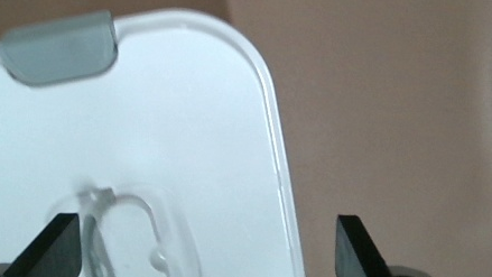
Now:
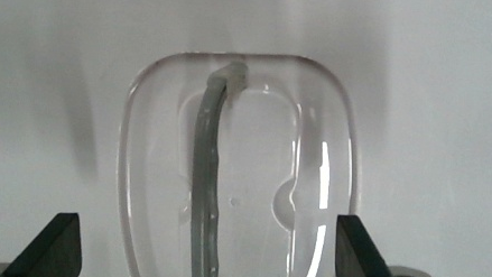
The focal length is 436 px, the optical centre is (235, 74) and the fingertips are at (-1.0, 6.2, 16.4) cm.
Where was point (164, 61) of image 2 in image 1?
[62, 200]
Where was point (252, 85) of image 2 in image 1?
[116, 203]
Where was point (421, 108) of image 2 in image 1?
[217, 192]
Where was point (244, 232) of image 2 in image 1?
out of view
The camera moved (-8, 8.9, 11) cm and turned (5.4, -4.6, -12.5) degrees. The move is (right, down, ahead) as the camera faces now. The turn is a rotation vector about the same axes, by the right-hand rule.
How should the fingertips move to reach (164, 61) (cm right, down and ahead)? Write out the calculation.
Same point in image 1: (62, 200)
Lens distortion: small
Corrected for the turn = (62, 200) rotated by (-5.4, 4.6, 12.5) degrees = (70, 204)
Parallax in y = 204 - 61 = 143 px
Pixels from centre = 204 - 74 = 130 px
Depth = (focal length * move down - pixels from centre * move ahead) / parallax = (436 * 8.9 - 130 * 11) / 143 = (3880.4 - 1430) / 143 = 2450.4 / 143 = 17.1 cm
Right of the camera = (x - centre x) * depth / focal length = (164 - 235) * 17.1 / 436 = -2.8 cm
Down from the camera = (y - centre y) * depth / focal length = (61 - 74) * 17.1 / 436 = -0.5 cm
Offset = (right, down, depth) - fingertips = (-2.8, -0.5, 17.1) - (-1.0, 6.2, 16.4) = (-1.8, -6.7, 0.7) cm
Would closing now pinch that exact spot? no
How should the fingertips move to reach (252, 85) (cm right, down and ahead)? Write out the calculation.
Same point in image 1: (116, 203)
Lens distortion: small
Corrected for the turn = (116, 203) rotated by (-5.4, 4.6, 12.5) degrees = (120, 220)
Parallax in y = 220 - 85 = 135 px
Pixels from centre = 220 - 74 = 146 px
Depth = (focal length * move down - pixels from centre * move ahead) / parallax = (436 * 8.9 - 146 * 11) / 135 = (3880.4 - 1606) / 135 = 2274.4 / 135 = 16.8 cm
Right of the camera = (x - centre x) * depth / focal length = (252 - 235) * 16.8 / 436 = 0.7 cm
Down from the camera = (y - centre y) * depth / focal length = (85 - 74) * 16.8 / 436 = 0.4 cm
Offset = (right, down, depth) - fingertips = (0.7, 0.4, 16.8) - (-1.0, 6.2, 16.4) = (1.7, -5.8, 0.4) cm
Would closing now pinch that exact spot? no
